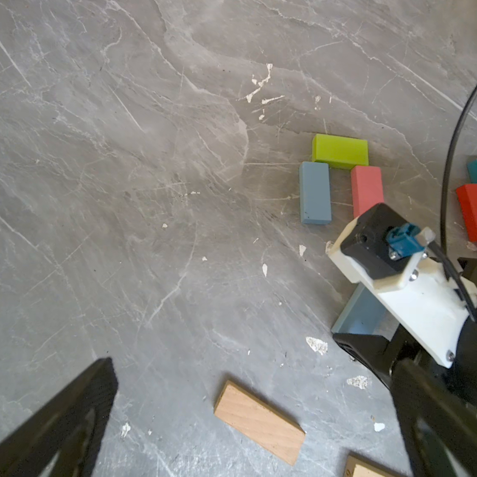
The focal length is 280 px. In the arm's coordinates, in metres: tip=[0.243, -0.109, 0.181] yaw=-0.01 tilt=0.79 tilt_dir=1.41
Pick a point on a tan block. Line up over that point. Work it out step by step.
Tan block: at (259, 422)
Going straight down, the gripper lands at: (220, 335)
Offset right in the image: about 0.033 m
Offset up in the image: about -0.062 m
Image right, in the arm's axes = (cos(yaw), sin(yaw)) = (cos(-0.01), sin(-0.01)) = (1.000, -0.010)
Image up, in the arm's axes = (-sin(yaw), cos(yaw)) = (0.010, 1.000)
Move = offset right * image right + offset up * image up = 0.033 * (1.000, -0.010) + (-0.062) * (0.010, 1.000) = (0.032, -0.062) m
Goal = tip + move = (0.243, -0.109) + (0.032, -0.062) = (0.275, -0.171) m
Distance to move = sqrt(0.032^2 + (-0.062)^2) = 0.070 m
Lined up to begin with (within 0.02 m)? 0.070 >= 0.02, so no
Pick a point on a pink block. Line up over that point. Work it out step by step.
Pink block: at (367, 187)
Going straight down, the gripper lands at: (220, 335)
Offset right in the image: about 0.153 m
Offset up in the image: about 0.137 m
Image right, in the arm's axes = (cos(yaw), sin(yaw)) = (cos(-0.01), sin(-0.01)) = (1.000, -0.010)
Image up, in the arm's axes = (-sin(yaw), cos(yaw)) = (0.010, 1.000)
Move = offset right * image right + offset up * image up = 0.153 * (1.000, -0.010) + 0.137 * (0.010, 1.000) = (0.154, 0.135) m
Goal = tip + move = (0.243, -0.109) + (0.154, 0.135) = (0.397, 0.026) m
Distance to move = sqrt(0.154^2 + 0.135^2) = 0.205 m
Lined up to begin with (within 0.02 m)? 0.205 >= 0.02, so no
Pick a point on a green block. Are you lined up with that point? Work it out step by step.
Green block: at (341, 151)
Going straight down, the gripper lands at: (220, 335)
Offset right in the image: about 0.127 m
Offset up in the image: about 0.176 m
Image right, in the arm's axes = (cos(yaw), sin(yaw)) = (cos(-0.01), sin(-0.01)) = (1.000, -0.010)
Image up, in the arm's axes = (-sin(yaw), cos(yaw)) = (0.010, 1.000)
Move = offset right * image right + offset up * image up = 0.127 * (1.000, -0.010) + 0.176 * (0.010, 1.000) = (0.129, 0.175) m
Goal = tip + move = (0.243, -0.109) + (0.129, 0.175) = (0.372, 0.066) m
Distance to move = sqrt(0.129^2 + 0.175^2) = 0.217 m
Lined up (within 0.02 m)? 0.217 >= 0.02, so no
